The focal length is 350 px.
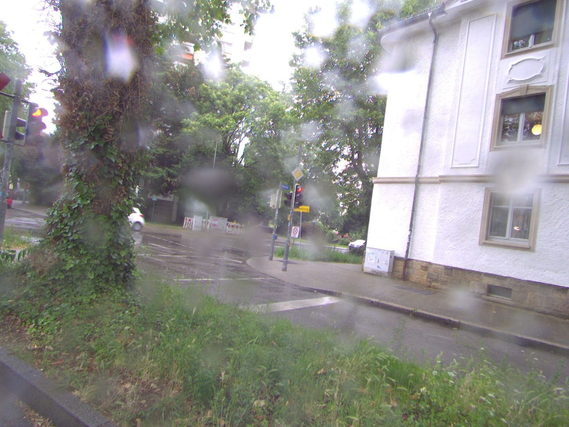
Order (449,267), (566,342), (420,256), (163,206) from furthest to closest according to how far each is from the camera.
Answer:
(163,206) → (420,256) → (449,267) → (566,342)

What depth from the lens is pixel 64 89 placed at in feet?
13.6

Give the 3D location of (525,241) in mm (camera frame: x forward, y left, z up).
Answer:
(10574, -7364, -806)

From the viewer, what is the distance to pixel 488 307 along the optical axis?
9.77 meters

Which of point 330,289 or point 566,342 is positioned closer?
point 566,342

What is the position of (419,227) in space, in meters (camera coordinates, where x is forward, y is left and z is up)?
(13.24, -5.13, -0.51)

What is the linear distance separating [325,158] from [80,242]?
18.7m

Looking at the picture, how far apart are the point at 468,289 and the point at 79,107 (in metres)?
11.6

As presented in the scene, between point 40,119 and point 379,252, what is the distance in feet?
37.7

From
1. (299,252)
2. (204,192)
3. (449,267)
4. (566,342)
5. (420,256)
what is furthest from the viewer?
(204,192)

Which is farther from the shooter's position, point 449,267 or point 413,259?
point 413,259

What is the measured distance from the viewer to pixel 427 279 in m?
12.6

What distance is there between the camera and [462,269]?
11.6 m

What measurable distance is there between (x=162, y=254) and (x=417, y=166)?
10149 mm

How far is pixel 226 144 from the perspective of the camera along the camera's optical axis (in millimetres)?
39820

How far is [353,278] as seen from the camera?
12606mm

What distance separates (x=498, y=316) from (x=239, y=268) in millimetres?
7930

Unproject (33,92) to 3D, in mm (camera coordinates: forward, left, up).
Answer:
(6959, 4876, 2262)

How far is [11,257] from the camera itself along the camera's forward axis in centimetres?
766

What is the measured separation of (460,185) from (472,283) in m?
3.20

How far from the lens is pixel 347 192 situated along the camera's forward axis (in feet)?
73.7

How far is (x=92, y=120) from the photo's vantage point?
13.7ft

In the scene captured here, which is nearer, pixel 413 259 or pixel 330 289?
pixel 330 289
